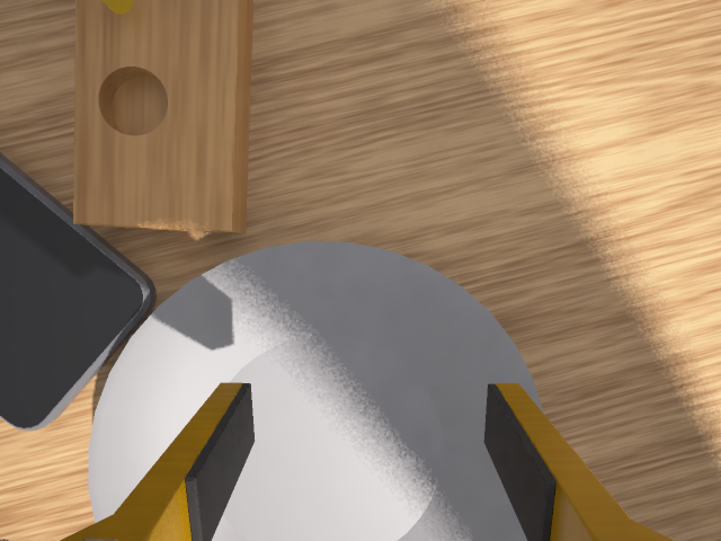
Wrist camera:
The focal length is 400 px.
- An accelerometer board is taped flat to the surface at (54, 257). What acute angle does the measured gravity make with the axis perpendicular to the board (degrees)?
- 0 deg.
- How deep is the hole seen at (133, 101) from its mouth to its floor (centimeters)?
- 0.8 centimeters.
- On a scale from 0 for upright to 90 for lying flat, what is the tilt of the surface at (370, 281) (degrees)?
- 71 deg.
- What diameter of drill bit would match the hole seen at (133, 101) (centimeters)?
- 2.3 centimeters.
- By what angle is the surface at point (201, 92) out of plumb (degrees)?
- 90 deg.
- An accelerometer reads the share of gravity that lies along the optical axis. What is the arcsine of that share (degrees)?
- 86 deg.
